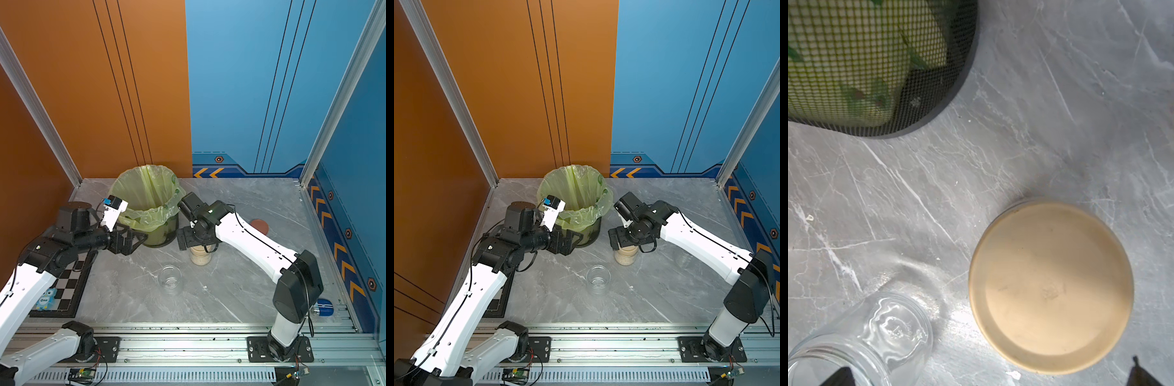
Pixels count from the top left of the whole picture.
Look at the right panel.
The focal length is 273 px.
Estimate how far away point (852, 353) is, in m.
0.180
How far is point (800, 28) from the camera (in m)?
0.107
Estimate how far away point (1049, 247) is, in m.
0.136
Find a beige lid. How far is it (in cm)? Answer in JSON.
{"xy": [1051, 286], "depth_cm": 13.8}
